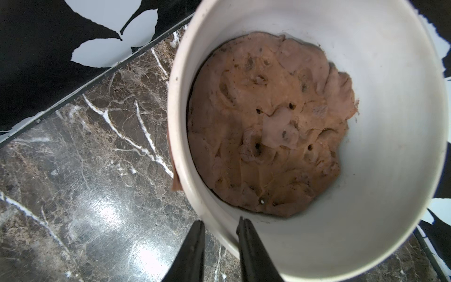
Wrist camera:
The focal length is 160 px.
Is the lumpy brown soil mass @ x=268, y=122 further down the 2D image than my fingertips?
no
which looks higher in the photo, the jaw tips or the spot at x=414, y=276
the jaw tips
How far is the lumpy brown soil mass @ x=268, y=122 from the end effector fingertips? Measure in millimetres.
98
